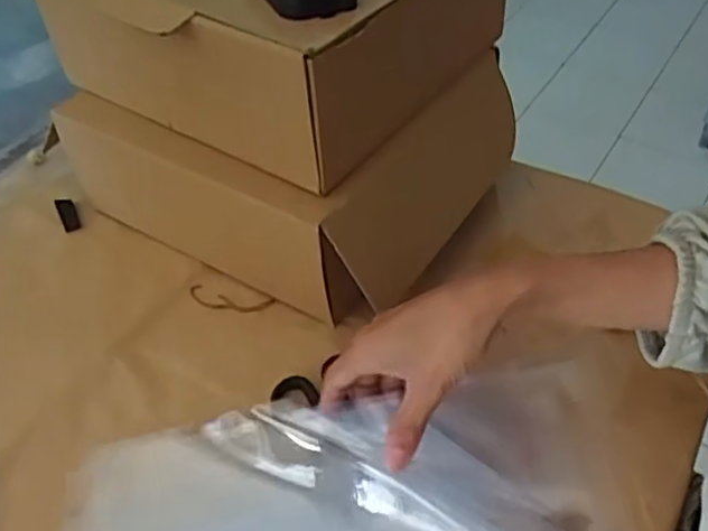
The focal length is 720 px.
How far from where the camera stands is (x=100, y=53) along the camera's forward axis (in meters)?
0.498

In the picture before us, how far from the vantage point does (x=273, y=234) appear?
0.498 m

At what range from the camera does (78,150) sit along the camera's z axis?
0.572m

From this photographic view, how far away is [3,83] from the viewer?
800 millimetres

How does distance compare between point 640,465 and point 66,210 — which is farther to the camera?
point 66,210

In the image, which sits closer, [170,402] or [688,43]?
[170,402]

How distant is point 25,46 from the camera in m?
0.896

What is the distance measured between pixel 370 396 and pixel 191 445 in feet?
0.350

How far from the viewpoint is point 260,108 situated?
448 millimetres

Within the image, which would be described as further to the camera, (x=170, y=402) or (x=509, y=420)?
(x=170, y=402)

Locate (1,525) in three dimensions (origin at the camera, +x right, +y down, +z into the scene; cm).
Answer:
(-20.6, 15.3, 44.9)

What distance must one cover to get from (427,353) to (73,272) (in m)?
0.326

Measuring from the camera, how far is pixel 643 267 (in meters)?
0.392

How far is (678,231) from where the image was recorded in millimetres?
401

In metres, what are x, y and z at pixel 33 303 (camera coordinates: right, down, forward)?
(-0.241, 0.028, 0.568)

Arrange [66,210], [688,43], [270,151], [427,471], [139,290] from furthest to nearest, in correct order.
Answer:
[688,43] → [66,210] → [139,290] → [270,151] → [427,471]

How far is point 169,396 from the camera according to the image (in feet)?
1.652

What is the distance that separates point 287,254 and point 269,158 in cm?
6.8

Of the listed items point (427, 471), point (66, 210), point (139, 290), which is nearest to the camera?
point (427, 471)

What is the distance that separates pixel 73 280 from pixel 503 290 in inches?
13.99

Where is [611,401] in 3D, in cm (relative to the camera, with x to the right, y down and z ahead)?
(16.5, 8.7, 45.8)

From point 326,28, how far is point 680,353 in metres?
0.277

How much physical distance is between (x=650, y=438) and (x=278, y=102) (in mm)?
312
